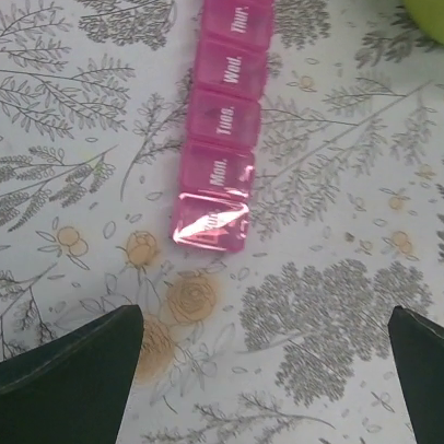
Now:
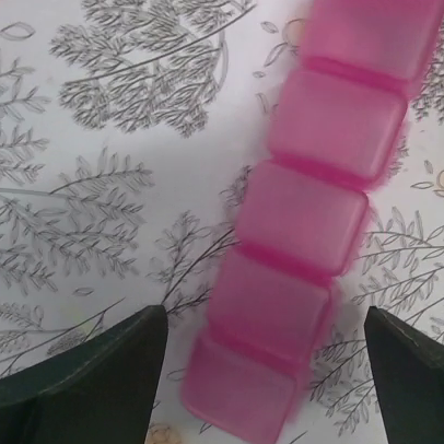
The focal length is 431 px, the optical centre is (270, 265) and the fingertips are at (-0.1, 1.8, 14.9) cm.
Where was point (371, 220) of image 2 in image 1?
[265, 102]
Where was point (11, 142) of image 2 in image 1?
[47, 47]
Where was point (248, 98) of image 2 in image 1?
[189, 31]
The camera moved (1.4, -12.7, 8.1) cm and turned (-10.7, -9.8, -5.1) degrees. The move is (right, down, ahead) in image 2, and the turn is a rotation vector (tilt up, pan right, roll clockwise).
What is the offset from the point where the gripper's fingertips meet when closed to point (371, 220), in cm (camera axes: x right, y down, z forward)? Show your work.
In image 1: (265, 102)
Lens distortion: small
Corrected for the turn = (265, 102) rotated by (10.7, 9.8, 5.1) degrees = (363, 2)
Disparity in y = 2 − 220 = -218 px
Pixels from centre = 2 − 265 = -263 px
Depth = (focal length × move down − pixels from centre × move ahead) ÷ disparity = (431 × (-12.7) − (-263) × 8.1) ÷ (-218) = (-5473.7 − (-2130.3)) ÷ (-218) = -3343.4 ÷ (-218) = 15.3 cm
Right of the camera = (x − centre x) × depth ÷ focal length = (371 − 270) × 15.3 ÷ 431 = 3.6 cm
Down from the camera = (y − centre y) × depth ÷ focal length = (220 − 265) × 15.3 ÷ 431 = -1.6 cm
From the fingertips = (right, down, depth) − fingertips = (3.6, -1.6, 15.3) − (-0.1, 1.8, 14.9) = (3.7, -3.4, 0.4) cm
Between the fingers? no
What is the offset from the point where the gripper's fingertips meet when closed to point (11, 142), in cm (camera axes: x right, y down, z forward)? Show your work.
In image 1: (47, 47)
Lens distortion: small
Corrected for the turn = (47, 47) rotated by (10.7, 9.8, 5.1) degrees = (137, -63)
Disparity in y = -63 − 142 = -205 px
Pixels from centre = -63 − 265 = -328 px
Depth = (focal length × move down − pixels from centre × move ahead) ÷ disparity = (431 × (-12.7) − (-328) × 8.1) ÷ (-205) = (-5473.7 − (-2656.8)) ÷ (-205) = -2816.9 ÷ (-205) = 13.7 cm
Right of the camera ≈ -8.4 cm
Down from the camera ≈ -4.0 cm
From the fingertips = (right, down, depth) − fingertips = (-8.4, -4.0, 13.7) − (-0.1, 1.8, 14.9) = (-8.3, -5.8, -1.2) cm
Between the fingers? no
